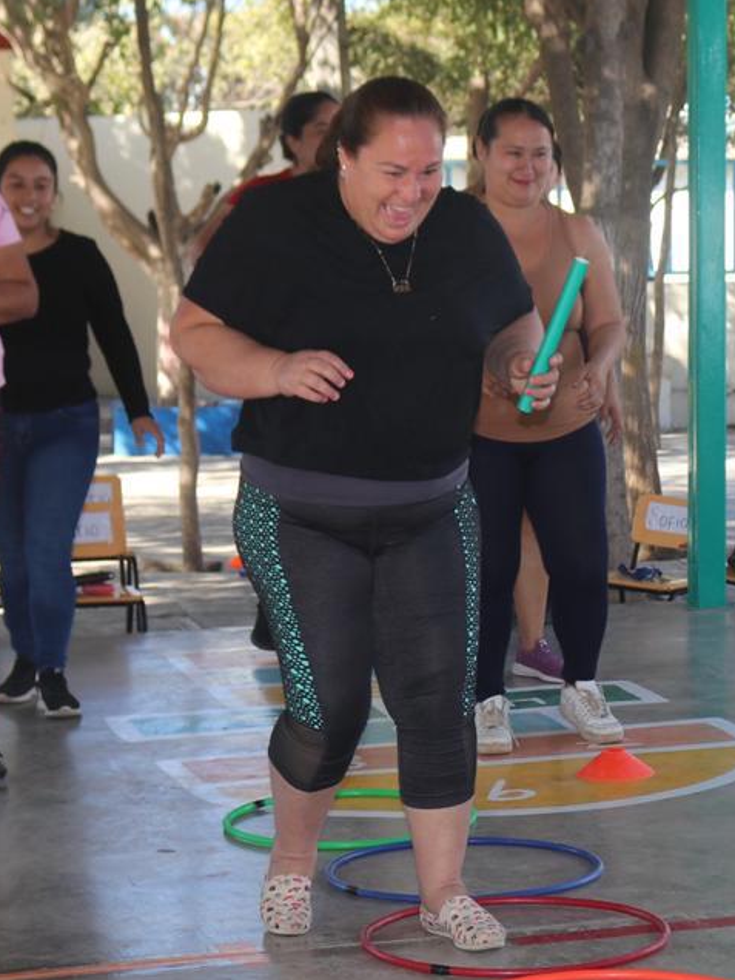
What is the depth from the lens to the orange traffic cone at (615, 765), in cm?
666.0
